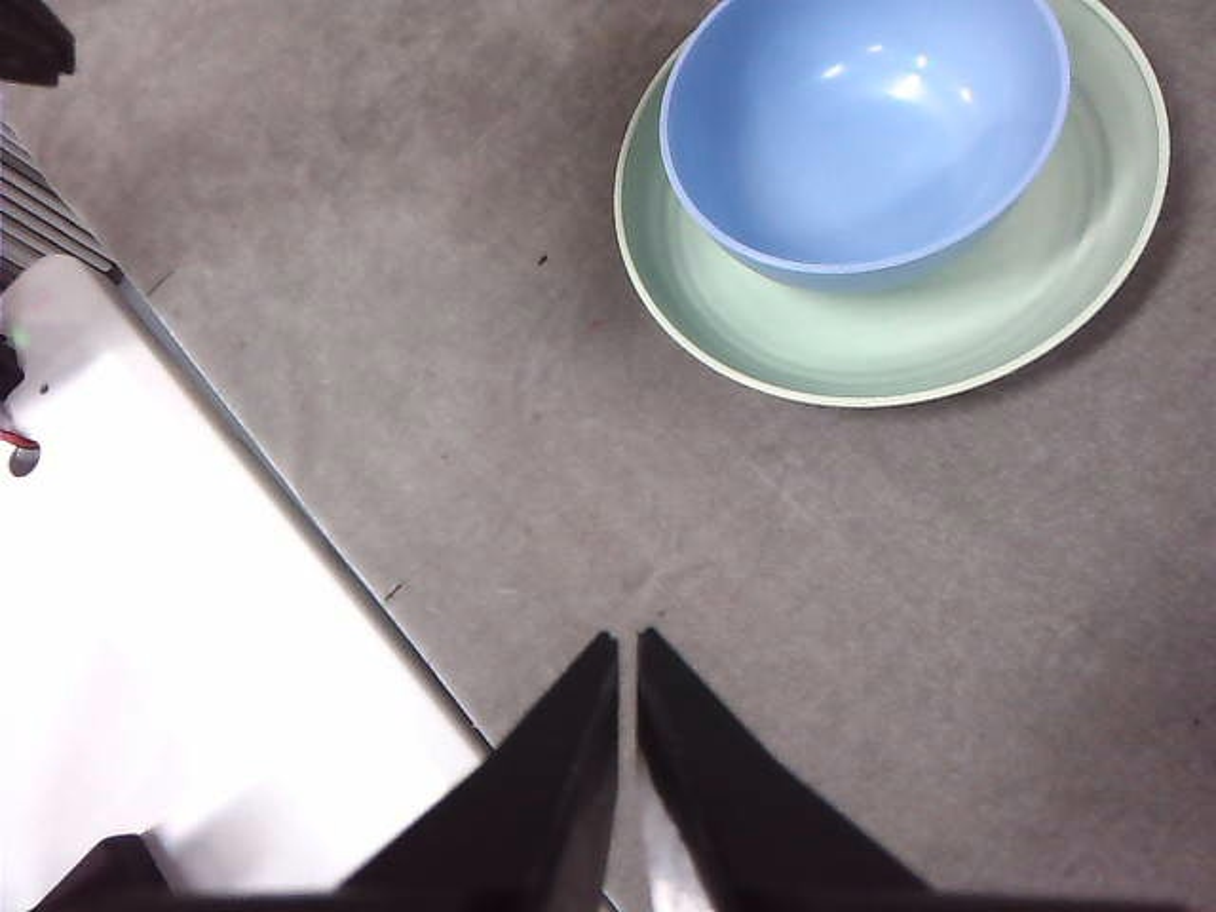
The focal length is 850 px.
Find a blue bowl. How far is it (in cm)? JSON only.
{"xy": [850, 137], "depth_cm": 35.1}
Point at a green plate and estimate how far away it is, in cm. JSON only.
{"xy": [939, 337], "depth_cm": 31.9}
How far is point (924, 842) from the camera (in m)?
0.274
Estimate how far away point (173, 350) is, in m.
0.428
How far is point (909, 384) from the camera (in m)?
0.309
